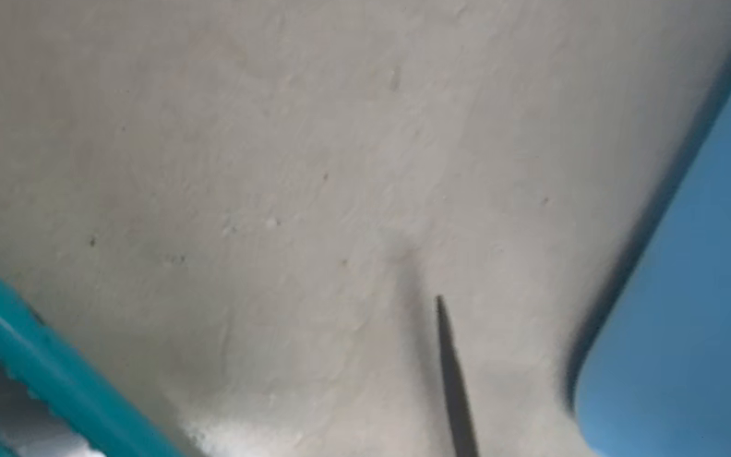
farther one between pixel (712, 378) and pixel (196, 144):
Pixel (712, 378)
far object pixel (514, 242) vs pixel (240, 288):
Pixel (514, 242)
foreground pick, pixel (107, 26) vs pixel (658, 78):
Pixel (107, 26)
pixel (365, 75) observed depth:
0.112 meters
